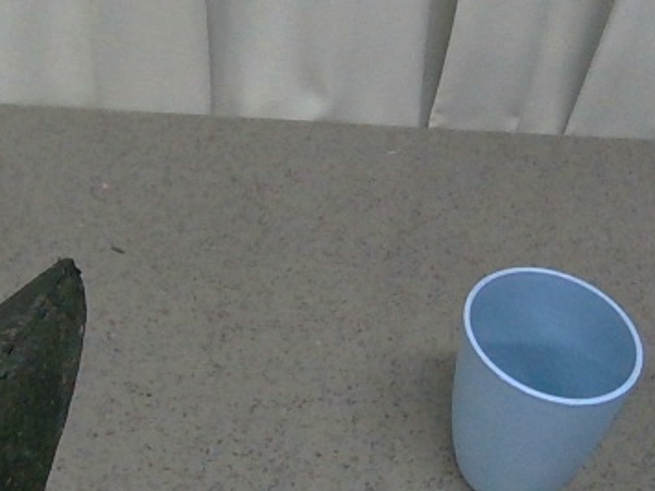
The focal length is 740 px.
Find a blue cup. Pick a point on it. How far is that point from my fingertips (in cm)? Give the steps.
Where the fingertips would meet: at (382, 308), depth: about 10.2 cm
Blue cup: at (550, 355), depth: about 37.9 cm
Ahead = object depth - fingertip depth = 37.9 - 10.2 = 27.7 cm
Right of the fingertips: about 11.1 cm
Down from the fingertips: about 8.3 cm
Total distance = sqrt(ahead^2 + right^2 + down^2) = sqrt(27.7^2 + 11.1^2 + 8.3^2) = 31.0 cm
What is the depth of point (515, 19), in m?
0.599
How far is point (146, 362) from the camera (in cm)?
42.6
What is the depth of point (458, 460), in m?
0.371
